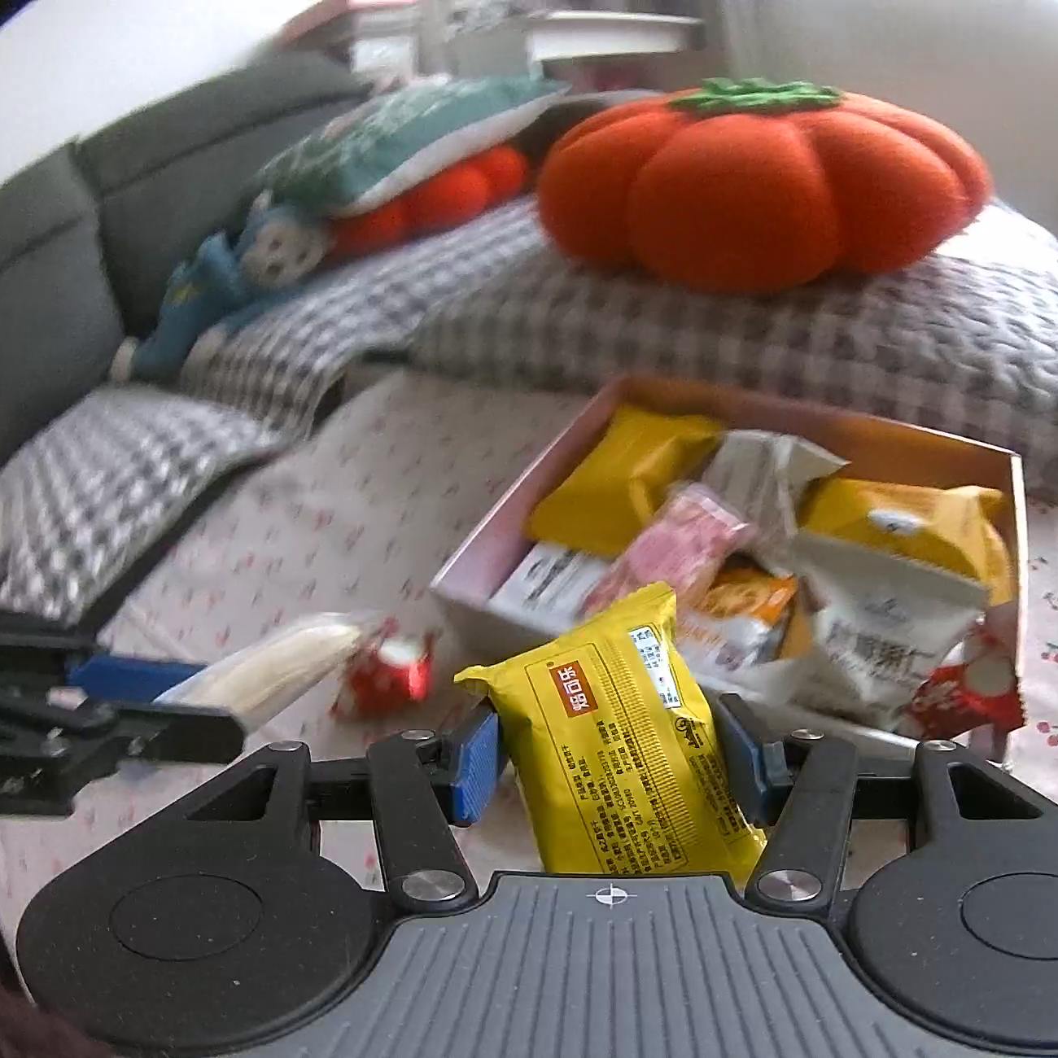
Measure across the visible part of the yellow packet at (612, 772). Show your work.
Real size: about 4.1 cm
Opposite edges: (529, 811), (713, 727)
Size in pixels = sqrt((713 - 529)^2 + (811 - 727)^2) = 202 px
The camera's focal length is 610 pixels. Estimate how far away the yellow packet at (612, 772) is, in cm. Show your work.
Distance from the camera = focal length * real size / size in pixels = 610 * 4.1 / 202 = 12.4 cm
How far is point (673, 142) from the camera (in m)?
0.34
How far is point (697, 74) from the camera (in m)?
1.50
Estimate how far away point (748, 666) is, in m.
0.25
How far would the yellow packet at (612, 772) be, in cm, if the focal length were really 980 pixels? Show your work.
Distance from the camera = focal length * real size / size in pixels = 980 * 4.1 / 202 = 19.9 cm
